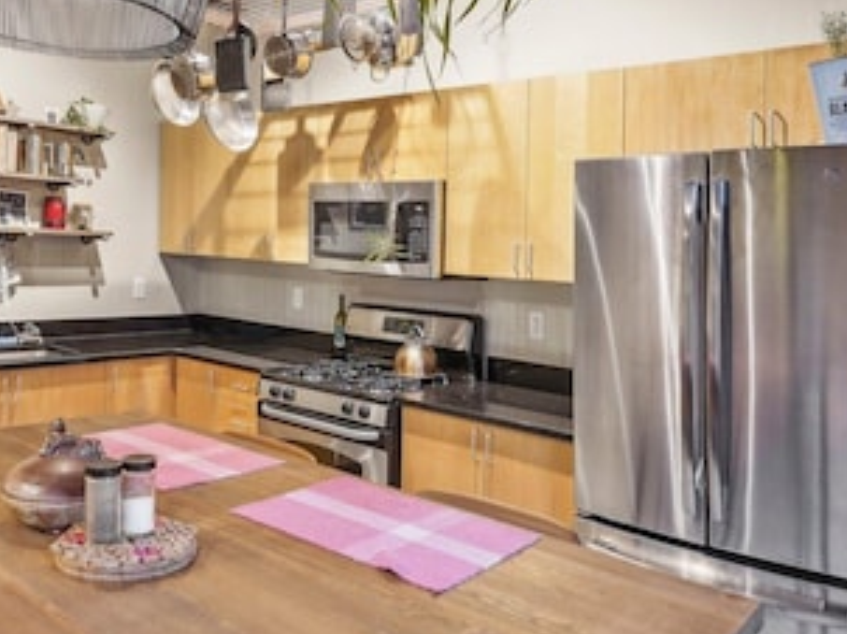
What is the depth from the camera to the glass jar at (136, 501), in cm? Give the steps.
Opposite edges: (138, 453), (138, 539)
True size parallel to the image plane ≈ 15.0 cm
Apparent size = 539 - 453 = 86 px
Focal length ≈ 850 px
Depth = focal length * true size / apparent size = 850 * 15.0 / 86 = 148.3 cm
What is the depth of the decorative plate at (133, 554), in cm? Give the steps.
Opposite edges: (52, 559), (198, 547)
True size parallel to the image plane ≈ 24.1 cm
Apparent size = sqrt((198 - 52)^2 + (559 - 547)^2) = 146 px
Depth = focal length * true size / apparent size = 850 * 24.1 / 146 = 140.3 cm
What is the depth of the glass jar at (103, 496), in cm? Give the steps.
Opposite edges: (102, 459), (103, 544)
True size parallel to the image plane ≈ 14.5 cm
Apparent size = sqrt((103 - 102)^2 + (544 - 459)^2) = 85 px
Depth = focal length * true size / apparent size = 850 * 14.5 / 85 = 145.0 cm
